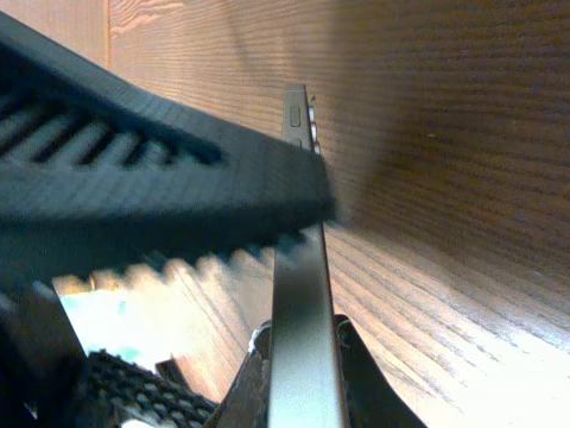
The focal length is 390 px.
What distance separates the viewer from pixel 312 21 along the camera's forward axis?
0.622 ft

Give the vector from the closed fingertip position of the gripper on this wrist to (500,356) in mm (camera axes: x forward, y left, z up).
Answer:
(27, -68, -12)

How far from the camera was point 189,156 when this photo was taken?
0.185 feet

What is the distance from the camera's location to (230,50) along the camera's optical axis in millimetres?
268

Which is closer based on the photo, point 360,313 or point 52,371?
point 52,371

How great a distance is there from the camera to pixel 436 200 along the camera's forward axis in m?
0.138

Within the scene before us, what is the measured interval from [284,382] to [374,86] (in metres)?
0.131

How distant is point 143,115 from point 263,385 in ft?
0.153

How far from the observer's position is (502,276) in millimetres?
119

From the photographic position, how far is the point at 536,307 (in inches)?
4.41

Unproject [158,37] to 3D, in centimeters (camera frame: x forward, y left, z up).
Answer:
(41.0, 13.4, 18.8)

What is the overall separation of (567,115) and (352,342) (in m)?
0.086

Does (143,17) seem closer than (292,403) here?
No

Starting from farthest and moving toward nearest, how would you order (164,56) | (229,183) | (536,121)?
(164,56) → (536,121) → (229,183)

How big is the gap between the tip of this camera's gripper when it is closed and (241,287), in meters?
0.193

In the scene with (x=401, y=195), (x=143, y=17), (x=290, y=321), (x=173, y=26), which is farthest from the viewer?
(x=143, y=17)

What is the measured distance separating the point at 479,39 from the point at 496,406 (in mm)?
119

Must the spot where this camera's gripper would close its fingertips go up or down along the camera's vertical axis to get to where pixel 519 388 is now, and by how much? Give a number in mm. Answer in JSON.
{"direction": "down", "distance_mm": 20}

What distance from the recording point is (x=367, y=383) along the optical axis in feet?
0.204

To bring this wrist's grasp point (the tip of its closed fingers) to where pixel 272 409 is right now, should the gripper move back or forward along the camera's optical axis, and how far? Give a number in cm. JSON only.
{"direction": "back", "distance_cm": 3.7}

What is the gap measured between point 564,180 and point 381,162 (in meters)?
0.068

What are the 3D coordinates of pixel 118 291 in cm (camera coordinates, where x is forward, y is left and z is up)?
(77.3, 33.2, -15.5)

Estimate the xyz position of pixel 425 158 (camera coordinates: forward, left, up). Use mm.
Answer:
(141, -52, 20)

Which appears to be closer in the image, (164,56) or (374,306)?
(374,306)

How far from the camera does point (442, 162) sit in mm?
135

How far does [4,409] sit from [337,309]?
0.133 metres

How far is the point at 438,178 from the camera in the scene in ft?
0.449
